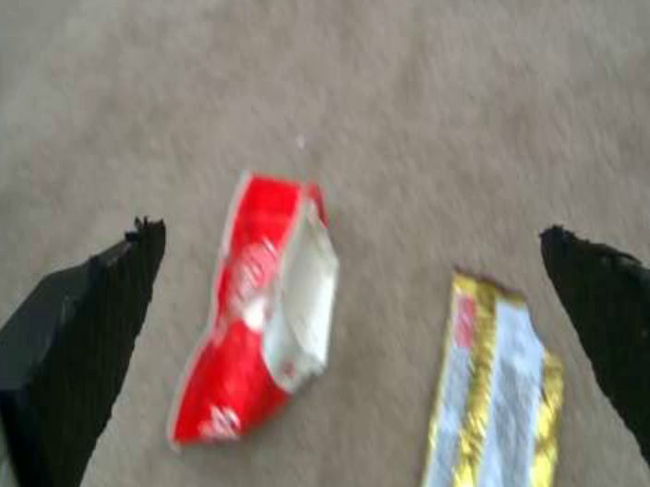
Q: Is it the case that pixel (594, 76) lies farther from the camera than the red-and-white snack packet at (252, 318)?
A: Yep
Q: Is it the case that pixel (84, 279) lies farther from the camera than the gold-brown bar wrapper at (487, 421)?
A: Nope
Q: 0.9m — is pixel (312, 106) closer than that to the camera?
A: Yep
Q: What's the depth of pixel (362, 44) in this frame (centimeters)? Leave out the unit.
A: 47.4
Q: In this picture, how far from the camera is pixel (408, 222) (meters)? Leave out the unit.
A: 0.364
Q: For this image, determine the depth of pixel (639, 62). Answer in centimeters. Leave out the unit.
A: 41.8
